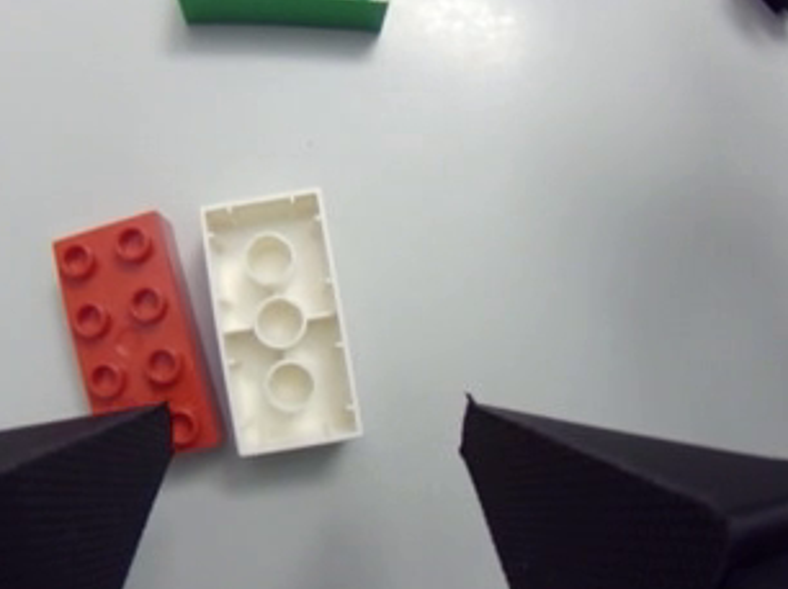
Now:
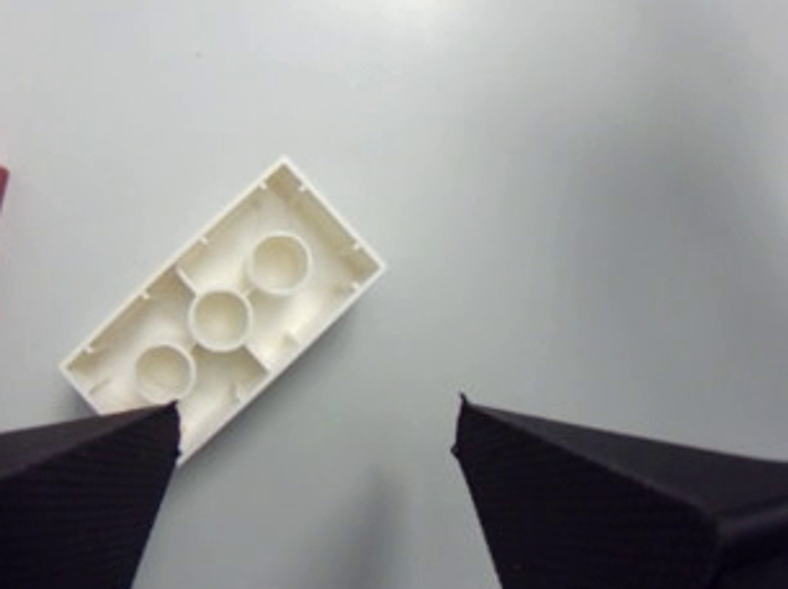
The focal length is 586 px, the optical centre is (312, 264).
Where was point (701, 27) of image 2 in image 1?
[740, 108]
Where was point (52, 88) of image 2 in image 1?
[184, 168]
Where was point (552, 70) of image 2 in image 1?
[606, 158]
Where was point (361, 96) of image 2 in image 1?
[446, 184]
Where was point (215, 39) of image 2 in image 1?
[324, 132]
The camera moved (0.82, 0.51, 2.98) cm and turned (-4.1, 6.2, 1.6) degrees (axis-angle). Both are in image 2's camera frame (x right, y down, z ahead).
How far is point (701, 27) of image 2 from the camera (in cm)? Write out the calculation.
Match in image 1: (740, 108)
Lens distortion: too large to triangulate
Estimated depth ≈ 16.1 cm
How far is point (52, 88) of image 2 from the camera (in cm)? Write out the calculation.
Match in image 1: (184, 168)
Lens distortion: too large to triangulate
Estimated depth ≈ 13.2 cm
